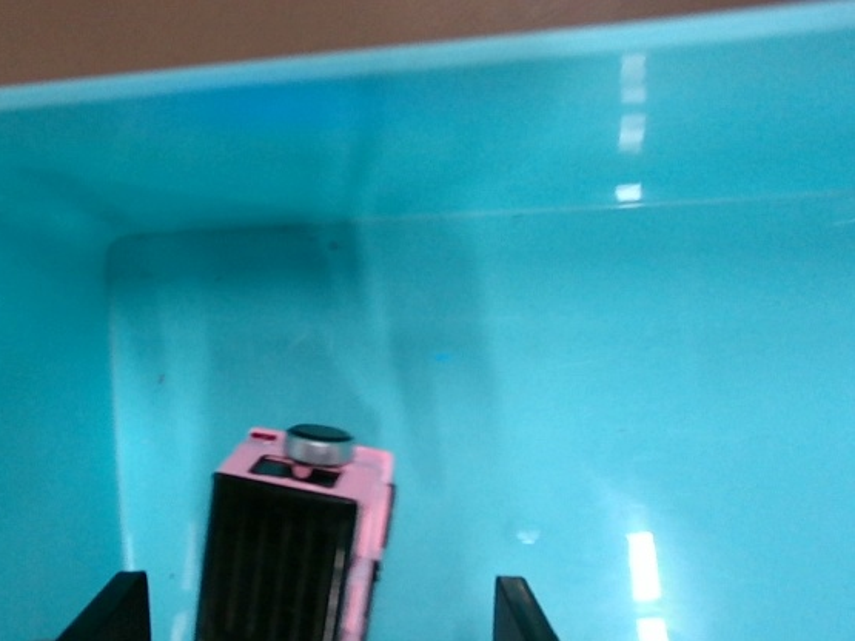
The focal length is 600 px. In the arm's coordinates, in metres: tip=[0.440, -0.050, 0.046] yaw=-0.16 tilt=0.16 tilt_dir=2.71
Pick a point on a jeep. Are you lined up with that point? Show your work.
Jeep: pixel (293, 609)
Going straight down, the gripper lands at: (326, 589)
Error right in the picture ≈ -0.004 m
Error up in the picture ≈ 0.004 m
Picture right, in the arm's axes = (cos(yaw), sin(yaw)) = (cos(-0.16), sin(-0.16)) = (0.987, -0.159)
Picture up, in the arm's axes = (-sin(yaw), cos(yaw)) = (0.159, 0.987)
Move = error right * picture right + error up * picture up = -0.004 * (0.987, -0.159) + 0.004 * (0.159, 0.987) = (-0.003, 0.005) m
New position = tip + move = (0.440, -0.050) + (-0.003, 0.005) = (0.437, -0.045) m
Length of the move = sqrt((-0.003)^2 + 0.005^2) = 0.006 m
Lined up (within 0.02 m)? 0.006 < 0.02, so yes
